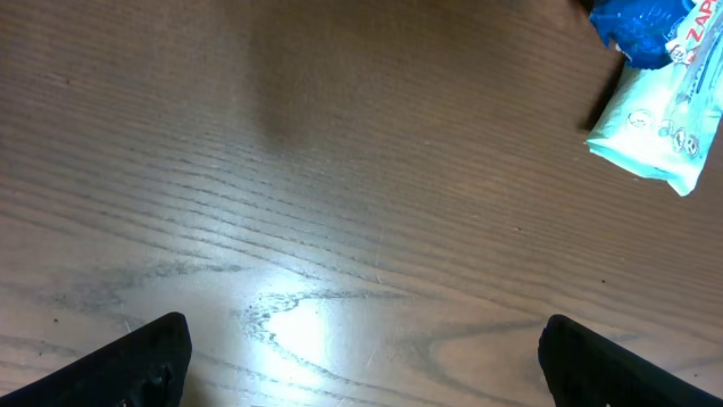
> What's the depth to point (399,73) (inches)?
8.1
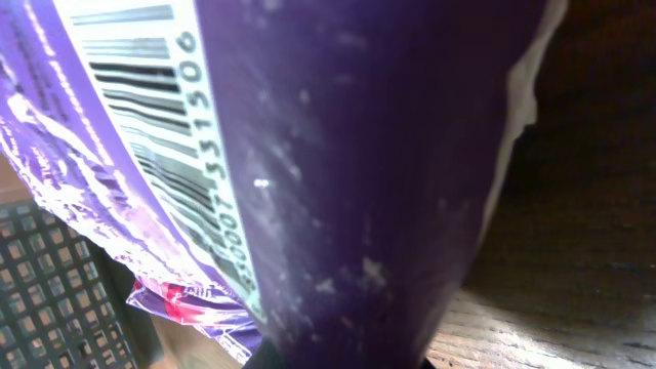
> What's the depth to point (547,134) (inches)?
2.5
